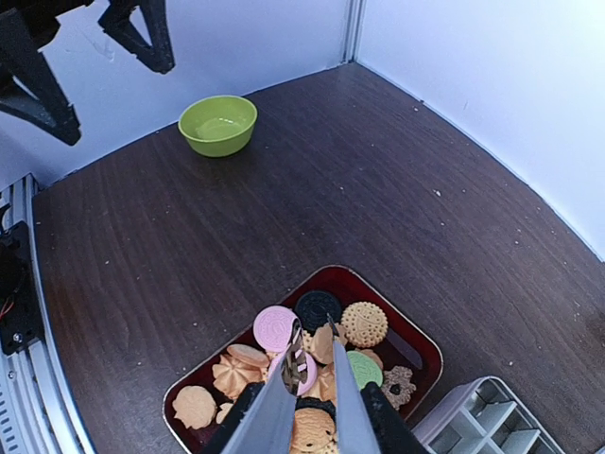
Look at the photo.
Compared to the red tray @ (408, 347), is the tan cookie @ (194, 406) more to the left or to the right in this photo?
left
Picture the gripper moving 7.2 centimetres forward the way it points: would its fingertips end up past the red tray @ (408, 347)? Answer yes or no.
no
